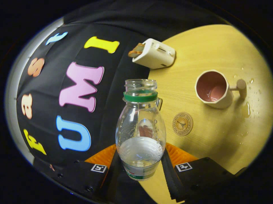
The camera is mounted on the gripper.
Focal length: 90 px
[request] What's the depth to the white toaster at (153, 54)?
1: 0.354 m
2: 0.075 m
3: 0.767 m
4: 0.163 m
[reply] 1
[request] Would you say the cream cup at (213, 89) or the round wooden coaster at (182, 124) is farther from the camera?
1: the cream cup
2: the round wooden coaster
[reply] 2
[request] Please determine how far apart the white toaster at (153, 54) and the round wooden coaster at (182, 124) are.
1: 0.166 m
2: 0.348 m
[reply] 2
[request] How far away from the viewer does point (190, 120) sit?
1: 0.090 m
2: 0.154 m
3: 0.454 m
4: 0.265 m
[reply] 4
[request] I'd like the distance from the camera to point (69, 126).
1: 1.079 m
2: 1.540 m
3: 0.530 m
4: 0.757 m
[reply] 3
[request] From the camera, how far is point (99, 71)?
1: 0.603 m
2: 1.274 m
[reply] 1
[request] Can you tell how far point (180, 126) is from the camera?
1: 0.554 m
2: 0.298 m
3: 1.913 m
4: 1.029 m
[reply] 2
